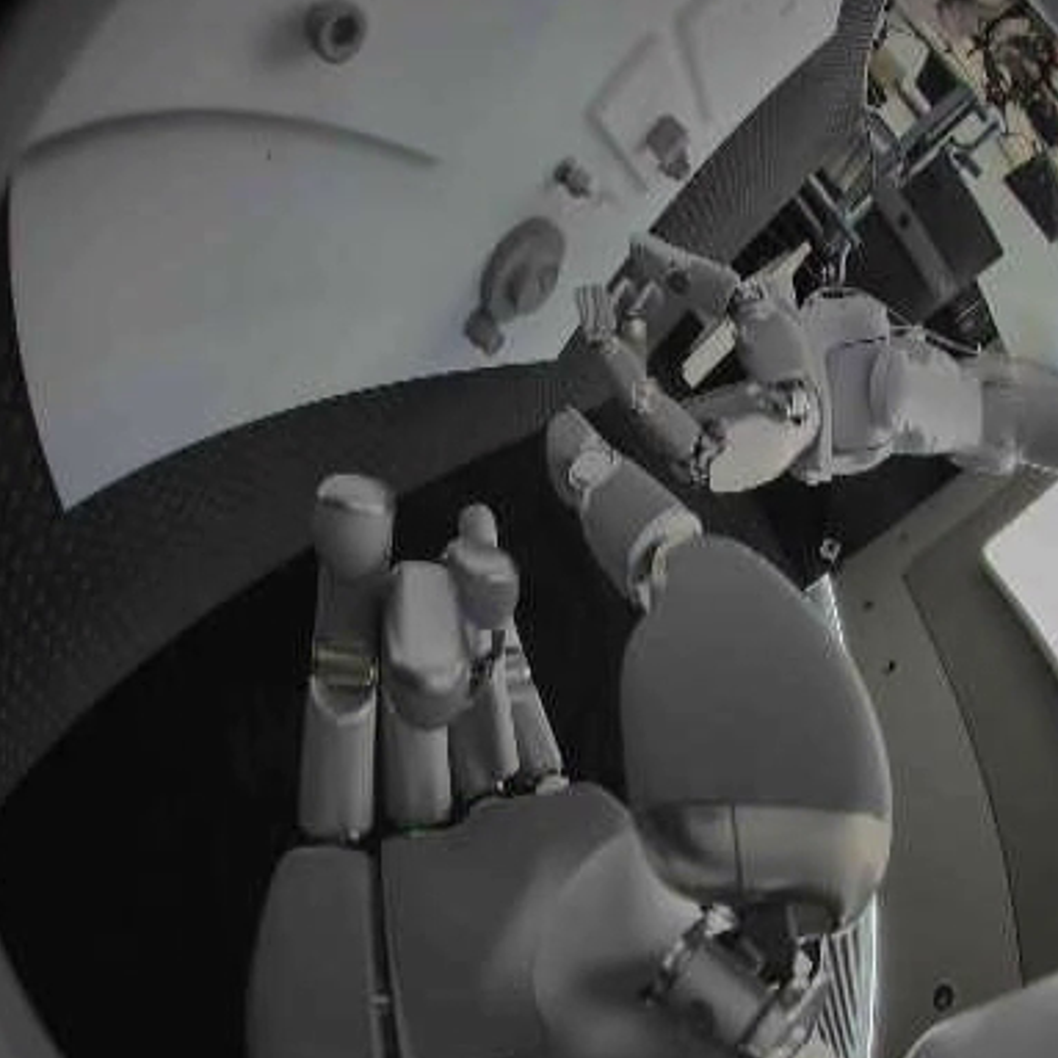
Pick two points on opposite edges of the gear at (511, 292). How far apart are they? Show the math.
True size ≈ 7.3 cm
Edge pixels: (484, 348), (547, 222)
Apparent size = √((547 − 484)² + (348 − 222)²) = 141 px
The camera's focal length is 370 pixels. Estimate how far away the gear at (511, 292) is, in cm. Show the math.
Distance from the camera = focal length × true size / apparent size = 370 × 7.3 / 141 = 19.2 cm
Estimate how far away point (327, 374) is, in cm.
14.8
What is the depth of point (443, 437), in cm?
32.2
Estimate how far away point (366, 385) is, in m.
0.177
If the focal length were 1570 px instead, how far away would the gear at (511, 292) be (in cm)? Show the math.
Distance from the camera = focal length × true size / apparent size = 1570 × 7.3 / 141 = 81.3 cm
